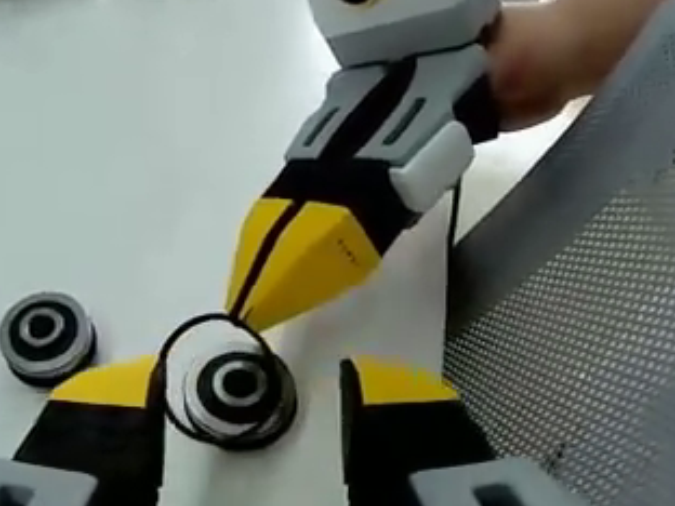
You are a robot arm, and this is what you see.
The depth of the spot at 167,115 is 318 millimetres.
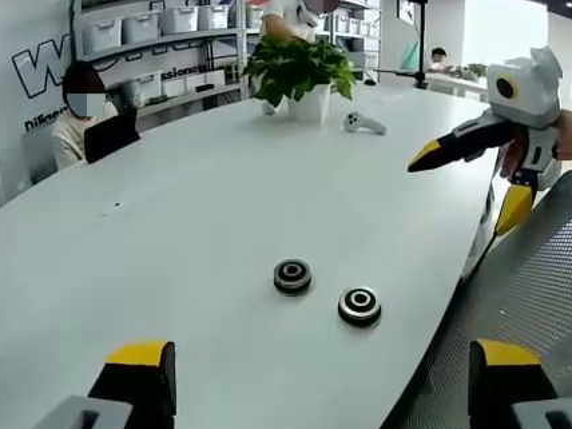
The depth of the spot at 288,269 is 313 millimetres.
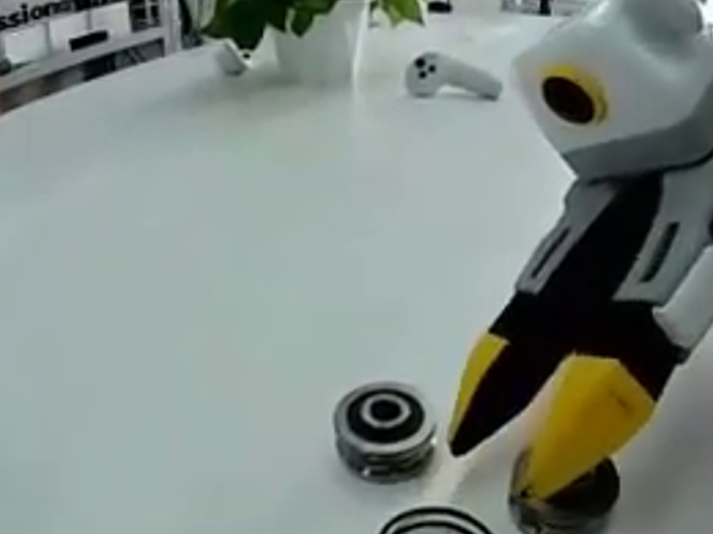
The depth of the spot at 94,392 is 278 millimetres.
